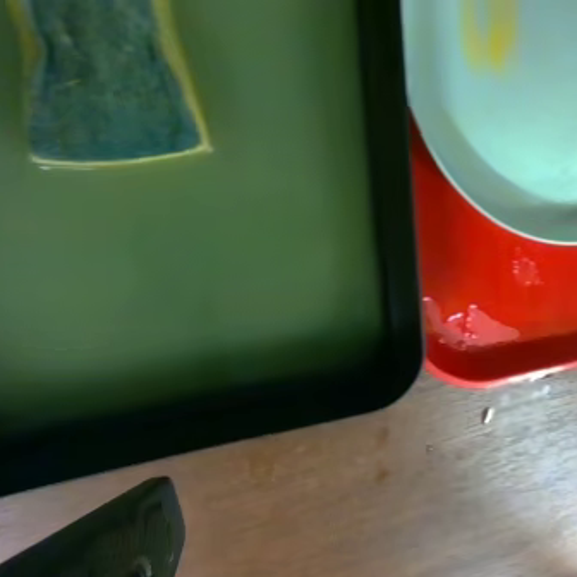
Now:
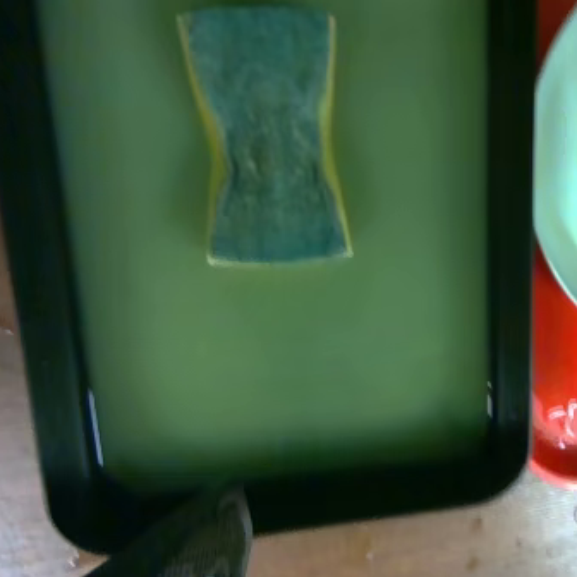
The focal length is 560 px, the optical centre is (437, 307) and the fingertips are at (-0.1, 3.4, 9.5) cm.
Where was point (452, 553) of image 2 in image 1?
[360, 467]
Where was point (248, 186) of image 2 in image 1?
[66, 66]
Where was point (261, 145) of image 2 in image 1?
[75, 13]
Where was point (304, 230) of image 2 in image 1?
[145, 121]
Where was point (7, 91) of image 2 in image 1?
out of view
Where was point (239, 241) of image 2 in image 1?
[65, 134]
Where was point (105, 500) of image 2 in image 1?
out of view
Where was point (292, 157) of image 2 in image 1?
[117, 29]
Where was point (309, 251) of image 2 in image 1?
[155, 146]
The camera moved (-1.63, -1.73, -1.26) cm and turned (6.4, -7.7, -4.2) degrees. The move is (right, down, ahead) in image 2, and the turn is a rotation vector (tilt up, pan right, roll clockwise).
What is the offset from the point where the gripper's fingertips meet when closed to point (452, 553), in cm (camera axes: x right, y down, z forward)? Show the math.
Same point in image 1: (360, 467)
Lens distortion: small
With the camera's turn undone = (360, 467) rotated by (-6.4, 7.7, 4.2) degrees = (420, 531)
Shift in x = 420 - 452 = -32 px
Pixels from centre = 420 - 437 = -17 px
Depth = (focal length · move right - pixels from centre · move ahead) / shift = (560 · (-1.63) - (-17) · (-1.26)) / (-32) = (-912.8 - 21.42) / (-32) = -934.22 / (-32) = 29.2 cm
Right of the camera = (x - centre x) · depth / focal length = (452 - 437) · 29.2 / 560 = 0.8 cm
Down from the camera = (y - centre y) · depth / focal length = (553 - 307) · 29.2 / 560 = 12.8 cm
Offset = (right, down, depth) - fingertips = (0.8, 12.8, 29.2) - (-0.1, 3.4, 9.5) = (0.9, 9.4, 19.7) cm
Between the fingers? no
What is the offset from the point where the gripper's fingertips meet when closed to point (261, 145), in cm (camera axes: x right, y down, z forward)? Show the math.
Same point in image 1: (75, 13)
Lens distortion: small
With the camera's turn undone = (75, 13) rotated by (-6.4, 7.7, 4.2) degrees = (205, 86)
Shift in y = 86 - 145 = -59 px
Pixels from centre = 86 - 307 = -221 px
Depth = (focal length · move down - pixels from centre · move ahead) / shift = (560 · (-1.73) - (-221) · (-1.26)) / (-59) = (-968.8 - 278.46) / (-59) = -1247.26 / (-59) = 21.1 cm
Right of the camera = (x - centre x) · depth / focal length = (261 - 437) · 21.1 / 560 = -6.6 cm
Down from the camera = (y - centre y) · depth / focal length = (145 - 307) · 21.1 / 560 = -6.1 cm
Offset = (right, down, depth) - fingertips = (-6.6, -6.1, 21.1) - (-0.1, 3.4, 9.5) = (-6.5, -9.5, 11.6) cm
Between the fingers? no
